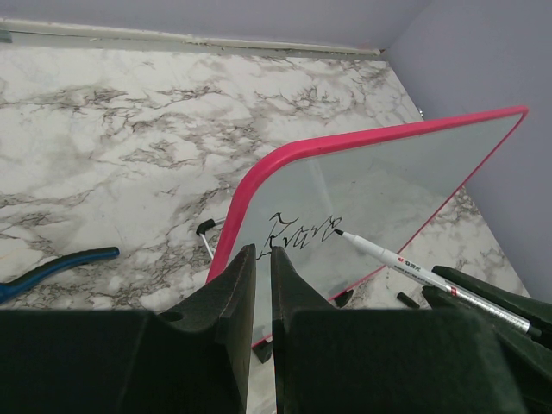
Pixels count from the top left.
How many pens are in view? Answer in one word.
One
Compare the depth of the white marker pen seen at x=414, y=272 and the spot at x=128, y=43; which is closer to the camera?
the white marker pen seen at x=414, y=272
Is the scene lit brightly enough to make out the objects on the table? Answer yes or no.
Yes
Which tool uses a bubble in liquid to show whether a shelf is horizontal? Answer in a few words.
A spirit level
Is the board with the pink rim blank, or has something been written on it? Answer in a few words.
Something is written on it
